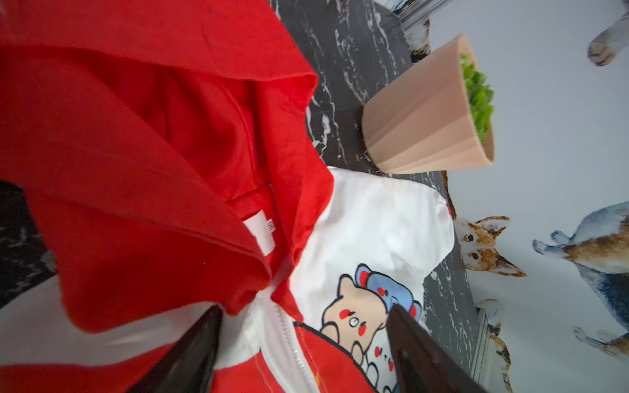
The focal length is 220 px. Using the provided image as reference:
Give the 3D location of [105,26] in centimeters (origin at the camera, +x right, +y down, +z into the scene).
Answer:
(-9.1, -6.9, 9.8)

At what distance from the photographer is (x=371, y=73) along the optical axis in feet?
1.122

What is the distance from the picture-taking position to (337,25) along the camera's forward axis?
0.964 feet

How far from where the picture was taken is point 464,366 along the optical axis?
1.438ft

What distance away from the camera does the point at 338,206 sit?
0.731 feet

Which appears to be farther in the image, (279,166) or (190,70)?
(279,166)

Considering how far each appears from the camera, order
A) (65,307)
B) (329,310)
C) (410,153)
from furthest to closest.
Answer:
(410,153) > (329,310) > (65,307)

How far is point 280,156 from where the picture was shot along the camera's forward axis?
0.167m

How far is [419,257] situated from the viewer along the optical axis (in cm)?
34.4

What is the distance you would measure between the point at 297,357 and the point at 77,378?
0.124 metres

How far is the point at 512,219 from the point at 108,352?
690mm

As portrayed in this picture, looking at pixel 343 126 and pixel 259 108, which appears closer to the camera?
pixel 259 108

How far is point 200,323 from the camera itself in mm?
78

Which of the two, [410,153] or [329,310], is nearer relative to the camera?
[329,310]

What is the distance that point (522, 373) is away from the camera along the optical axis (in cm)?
59.3

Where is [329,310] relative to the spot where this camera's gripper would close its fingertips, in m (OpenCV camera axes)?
(0.019, 0.050, 0.104)

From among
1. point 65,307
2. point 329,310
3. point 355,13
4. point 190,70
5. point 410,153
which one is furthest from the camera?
point 355,13

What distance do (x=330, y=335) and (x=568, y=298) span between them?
62.9 centimetres

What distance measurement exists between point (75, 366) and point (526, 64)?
2.156 ft

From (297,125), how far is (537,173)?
1.802ft

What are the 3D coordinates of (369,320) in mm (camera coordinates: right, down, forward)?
(64, 127, 232)

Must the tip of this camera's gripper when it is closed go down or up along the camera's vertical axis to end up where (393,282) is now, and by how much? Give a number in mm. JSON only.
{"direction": "down", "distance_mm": 54}

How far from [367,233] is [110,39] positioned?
0.246 metres

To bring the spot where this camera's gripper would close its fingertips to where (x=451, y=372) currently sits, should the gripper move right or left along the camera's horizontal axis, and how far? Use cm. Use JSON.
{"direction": "right", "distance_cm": 4.2}

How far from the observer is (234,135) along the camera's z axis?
14.6 centimetres

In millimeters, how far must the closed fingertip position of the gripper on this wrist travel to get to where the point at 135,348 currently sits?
83

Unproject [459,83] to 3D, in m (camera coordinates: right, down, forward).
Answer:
(0.133, -0.090, 0.194)
